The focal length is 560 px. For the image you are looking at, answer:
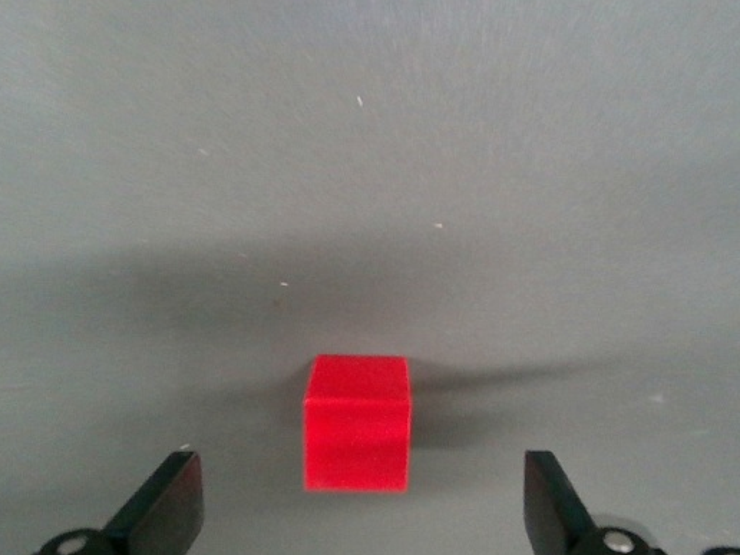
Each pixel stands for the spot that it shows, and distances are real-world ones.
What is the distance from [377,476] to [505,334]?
0.07 meters

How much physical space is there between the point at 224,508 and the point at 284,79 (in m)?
0.17

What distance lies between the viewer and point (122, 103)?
0.616ft

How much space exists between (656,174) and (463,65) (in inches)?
3.13

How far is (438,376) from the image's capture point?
0.21 m

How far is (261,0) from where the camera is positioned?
180 mm

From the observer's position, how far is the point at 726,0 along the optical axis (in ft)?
0.59

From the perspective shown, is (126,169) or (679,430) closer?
(126,169)

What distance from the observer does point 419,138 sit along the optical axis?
0.19 metres

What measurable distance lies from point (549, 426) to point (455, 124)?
124mm

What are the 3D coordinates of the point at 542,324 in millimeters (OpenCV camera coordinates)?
(66, 18, 209)

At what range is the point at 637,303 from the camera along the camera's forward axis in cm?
20.7

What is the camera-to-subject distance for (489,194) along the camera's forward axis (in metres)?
0.20

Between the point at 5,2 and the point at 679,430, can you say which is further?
the point at 679,430

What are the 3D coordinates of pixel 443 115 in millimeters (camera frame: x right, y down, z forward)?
(25, -56, 189)

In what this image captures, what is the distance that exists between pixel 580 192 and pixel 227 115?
0.13 metres

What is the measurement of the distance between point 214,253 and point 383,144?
0.07 meters

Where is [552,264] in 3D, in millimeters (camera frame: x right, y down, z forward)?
(68, -5, 203)

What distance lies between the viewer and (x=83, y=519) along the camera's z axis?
230 millimetres

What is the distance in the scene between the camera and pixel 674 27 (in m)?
0.18

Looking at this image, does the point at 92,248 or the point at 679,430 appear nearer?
the point at 92,248
